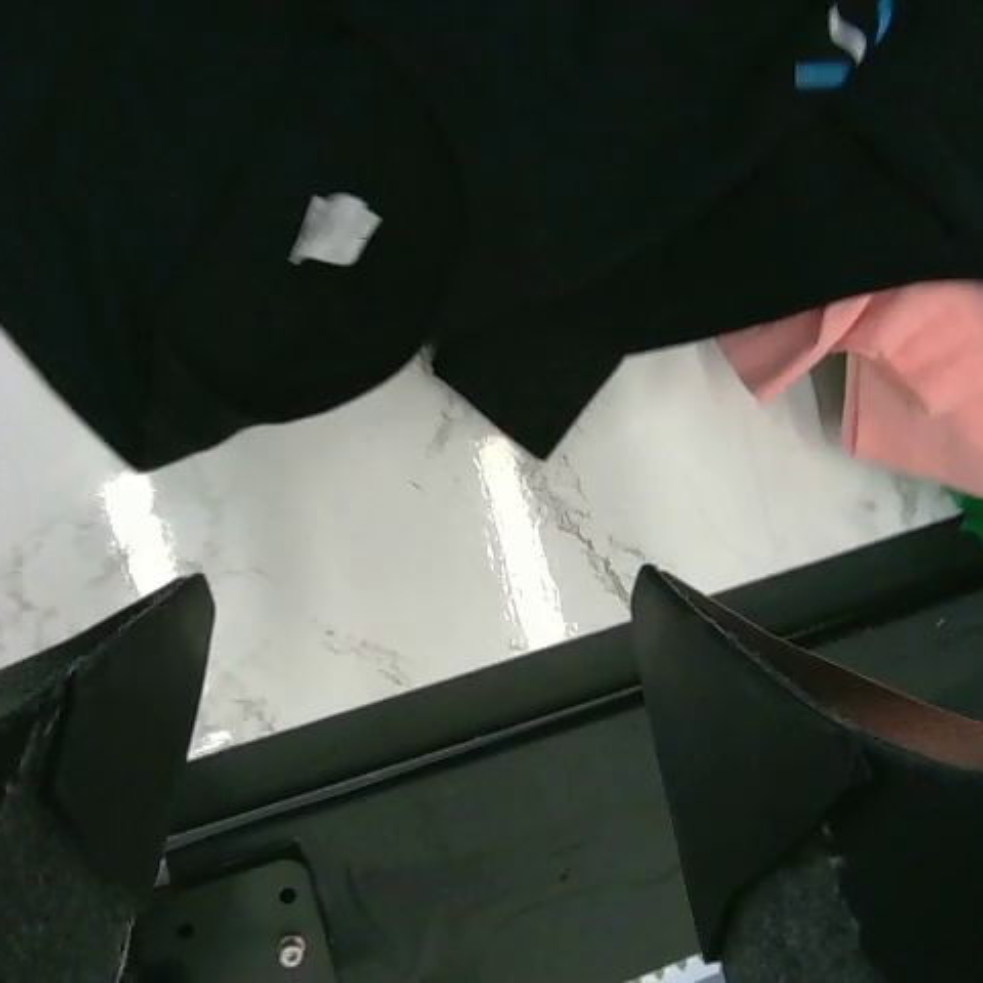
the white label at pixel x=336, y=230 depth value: 315 millimeters
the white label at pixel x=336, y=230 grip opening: 25 millimeters
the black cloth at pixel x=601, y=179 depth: 310 millimeters
